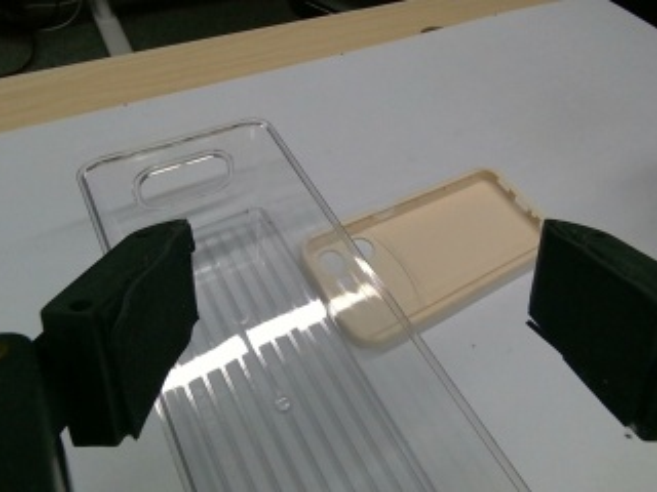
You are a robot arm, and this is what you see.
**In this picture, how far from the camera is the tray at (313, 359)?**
approximately 9.7 inches

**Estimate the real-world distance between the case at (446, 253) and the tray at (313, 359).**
approximately 4.6 inches

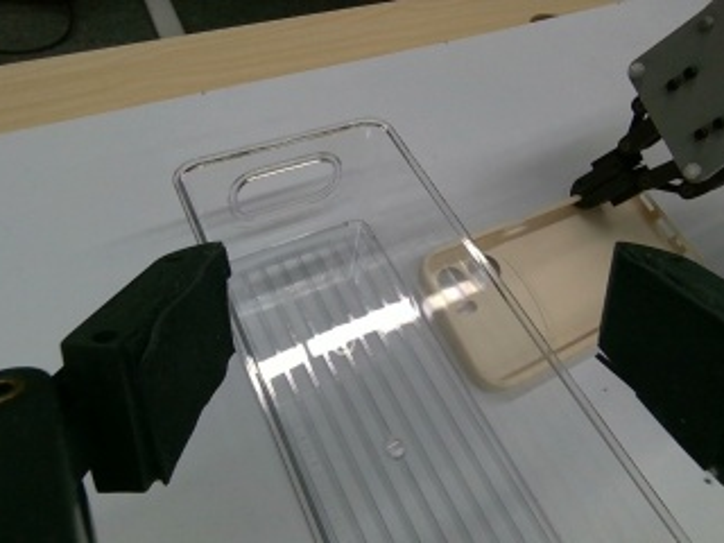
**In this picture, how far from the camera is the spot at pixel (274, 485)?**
approximately 8.3 inches

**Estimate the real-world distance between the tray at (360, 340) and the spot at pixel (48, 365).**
approximately 5.7 inches

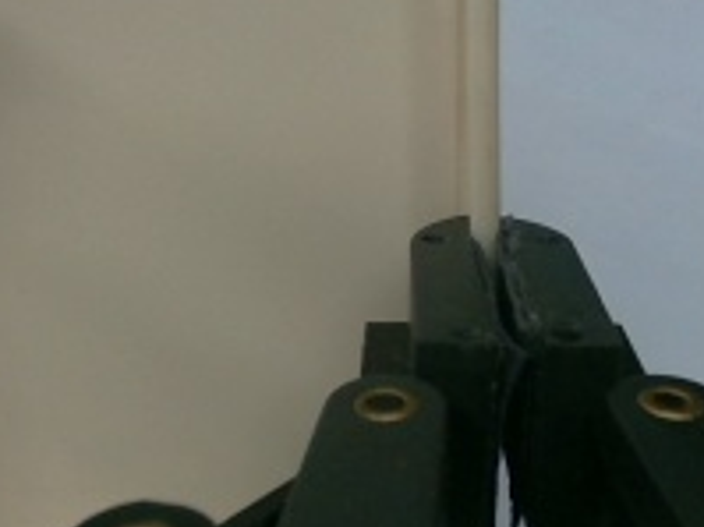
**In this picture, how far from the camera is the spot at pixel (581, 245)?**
approximately 8.5 inches

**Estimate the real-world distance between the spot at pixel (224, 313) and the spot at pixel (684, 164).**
approximately 7.2 inches

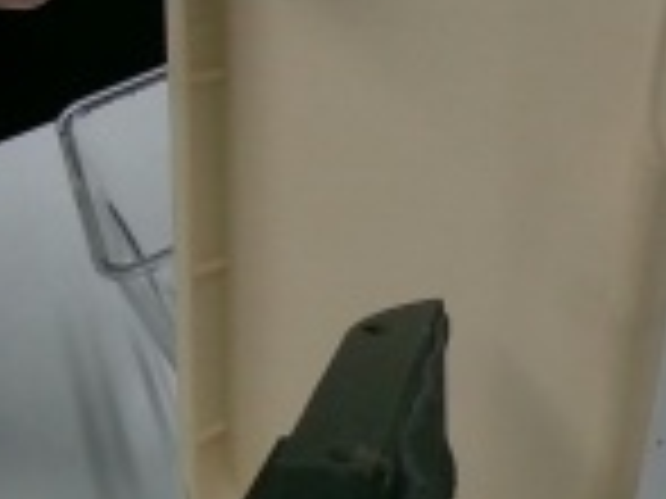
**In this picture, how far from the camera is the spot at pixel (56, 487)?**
approximately 12.0 inches

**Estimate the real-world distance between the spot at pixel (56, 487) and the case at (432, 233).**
approximately 8.1 inches

